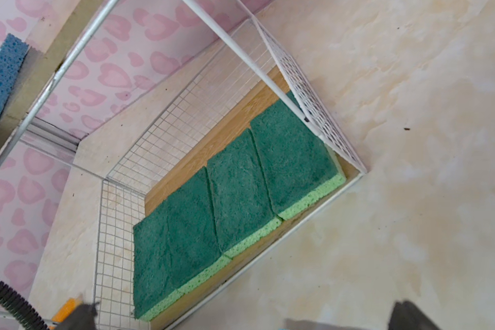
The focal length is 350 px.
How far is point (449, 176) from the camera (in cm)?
26.3
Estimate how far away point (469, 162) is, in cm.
25.9
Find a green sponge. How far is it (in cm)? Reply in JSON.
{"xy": [245, 219], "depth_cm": 34.0}
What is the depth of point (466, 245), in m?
0.237
